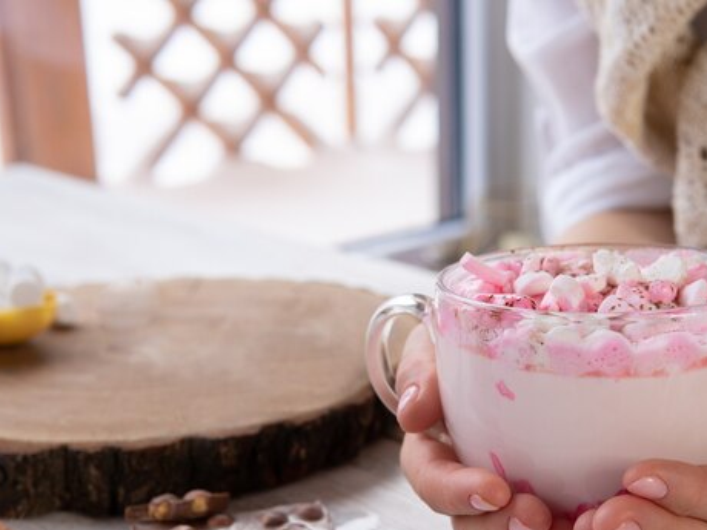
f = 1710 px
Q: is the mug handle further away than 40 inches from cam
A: No
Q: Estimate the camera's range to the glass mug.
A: 20.8 inches
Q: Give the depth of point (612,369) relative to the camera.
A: 20.7 inches
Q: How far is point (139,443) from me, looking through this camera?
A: 25.1 inches
